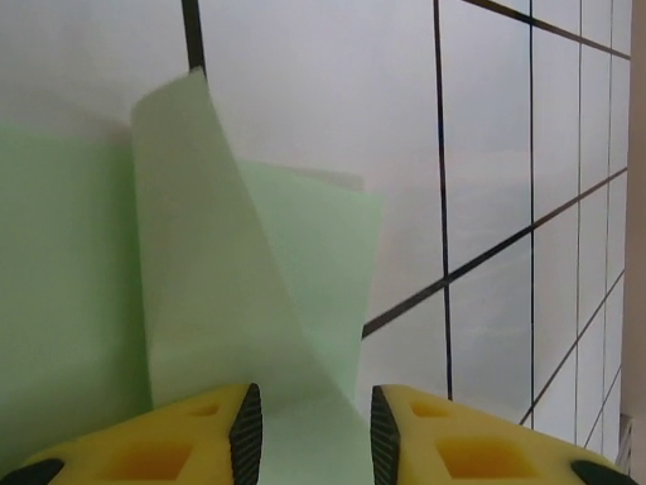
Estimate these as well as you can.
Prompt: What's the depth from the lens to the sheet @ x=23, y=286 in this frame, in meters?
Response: about 0.071m

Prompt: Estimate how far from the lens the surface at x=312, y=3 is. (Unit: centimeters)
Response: about 11.5cm

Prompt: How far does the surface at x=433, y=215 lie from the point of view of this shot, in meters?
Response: about 0.170m

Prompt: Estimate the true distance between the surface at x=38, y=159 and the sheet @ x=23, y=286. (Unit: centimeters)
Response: about 1.9cm

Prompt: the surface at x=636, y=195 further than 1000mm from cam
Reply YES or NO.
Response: NO

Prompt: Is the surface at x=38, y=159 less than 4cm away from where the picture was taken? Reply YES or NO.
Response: NO

